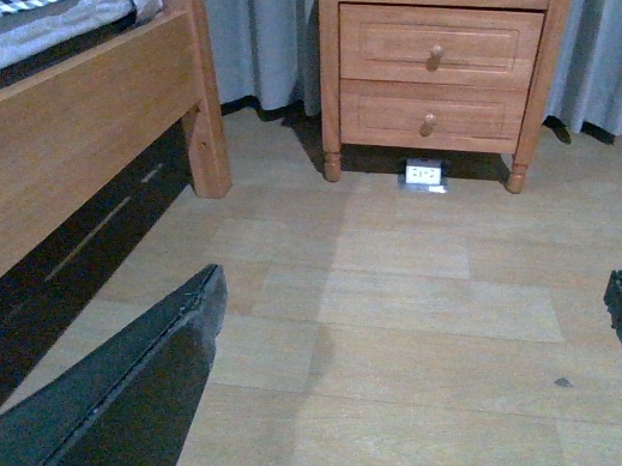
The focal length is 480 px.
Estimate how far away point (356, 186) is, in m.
1.11
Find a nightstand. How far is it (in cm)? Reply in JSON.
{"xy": [441, 34], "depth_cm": 88.8}
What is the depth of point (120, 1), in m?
0.67
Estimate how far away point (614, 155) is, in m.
1.26
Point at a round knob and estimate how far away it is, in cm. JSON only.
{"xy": [428, 123], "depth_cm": 97.2}
